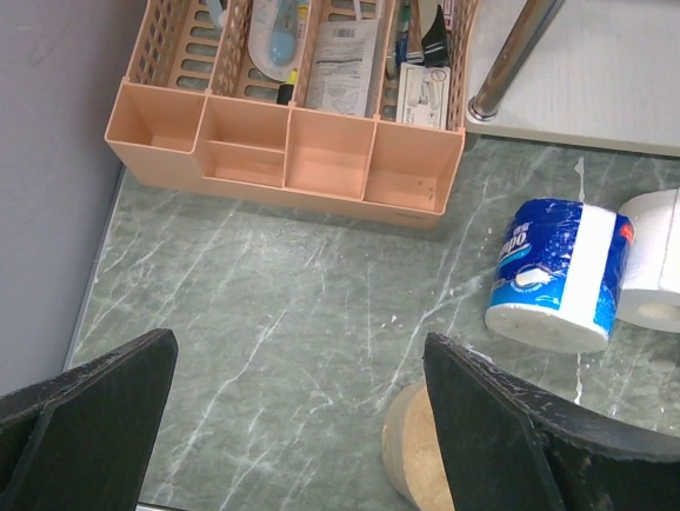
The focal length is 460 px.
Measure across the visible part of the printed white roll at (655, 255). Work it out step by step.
True span ~ 13.5 cm
Edges: (655, 192), (655, 329)
Span in the image = 329 - 192 = 137 px
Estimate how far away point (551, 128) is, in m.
0.454
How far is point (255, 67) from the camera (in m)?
0.527
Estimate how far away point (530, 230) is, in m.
0.407
